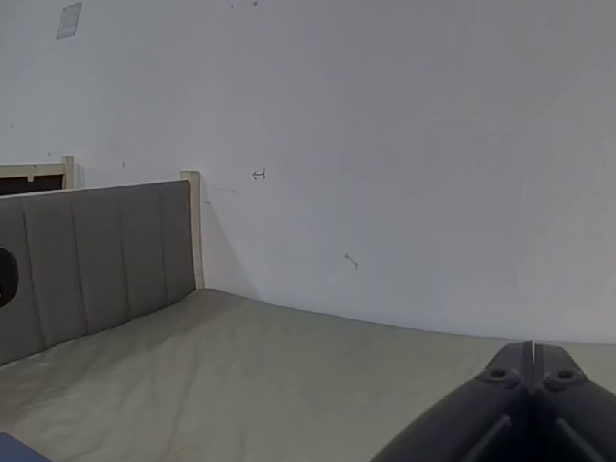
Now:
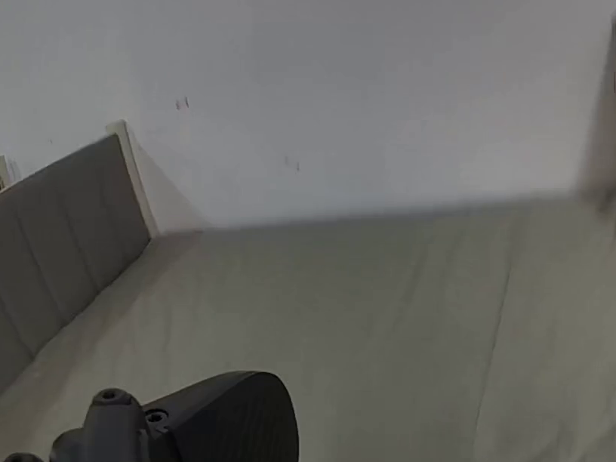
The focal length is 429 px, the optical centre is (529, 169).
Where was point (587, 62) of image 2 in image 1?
out of view
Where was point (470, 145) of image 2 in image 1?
[528, 281]
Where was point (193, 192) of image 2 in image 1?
[249, 259]
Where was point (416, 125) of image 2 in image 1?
[479, 252]
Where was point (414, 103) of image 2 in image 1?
[481, 231]
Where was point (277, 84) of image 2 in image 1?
[354, 183]
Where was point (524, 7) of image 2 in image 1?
[600, 156]
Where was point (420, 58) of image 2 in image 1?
[495, 189]
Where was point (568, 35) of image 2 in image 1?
out of view
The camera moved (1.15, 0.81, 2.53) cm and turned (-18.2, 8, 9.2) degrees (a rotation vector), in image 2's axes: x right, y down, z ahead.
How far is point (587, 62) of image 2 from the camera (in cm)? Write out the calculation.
Match in image 1: out of view, so can't triangulate
Depth by eye ≈ 113.4 cm
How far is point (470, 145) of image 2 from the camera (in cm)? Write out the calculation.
Match in image 1: (528, 281)
Lens distortion: small
With the camera's turn undone = (528, 281) rotated by (18.2, -8, -9.2) degrees = (475, 146)
Disparity in x = 475 − 470 = 5 px, too small to triangulate
Depth by eye ≈ 116.1 cm
